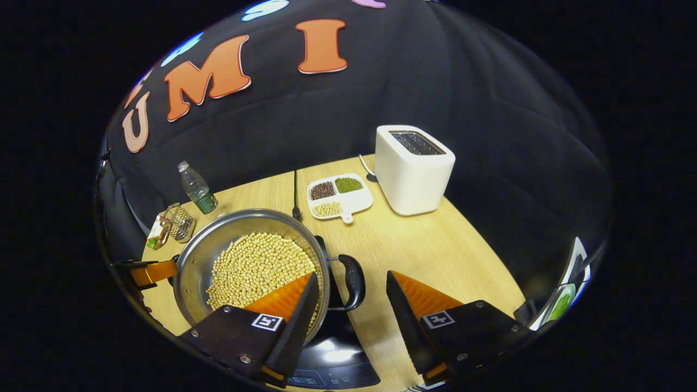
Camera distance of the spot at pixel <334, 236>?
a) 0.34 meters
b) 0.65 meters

a)

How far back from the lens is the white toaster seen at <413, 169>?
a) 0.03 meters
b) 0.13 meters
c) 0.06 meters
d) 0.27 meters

d)

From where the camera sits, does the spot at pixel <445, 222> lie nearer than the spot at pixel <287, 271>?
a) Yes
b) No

b)

